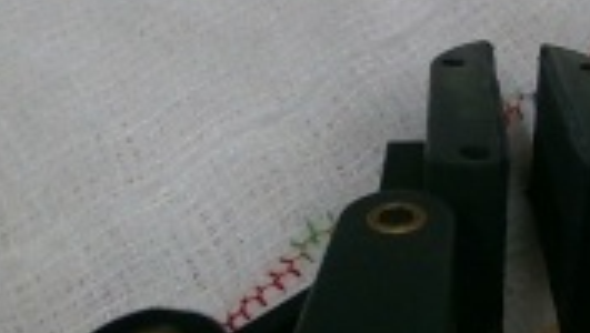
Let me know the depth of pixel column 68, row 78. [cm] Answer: 11.8 centimeters.
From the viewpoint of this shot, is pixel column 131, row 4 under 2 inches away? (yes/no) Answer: No.
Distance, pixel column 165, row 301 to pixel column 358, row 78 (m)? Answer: 0.040 meters.
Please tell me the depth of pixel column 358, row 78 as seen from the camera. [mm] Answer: 107 millimeters.
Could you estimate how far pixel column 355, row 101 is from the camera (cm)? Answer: 10.5 centimeters.
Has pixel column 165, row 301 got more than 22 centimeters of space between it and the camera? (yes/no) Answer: No.
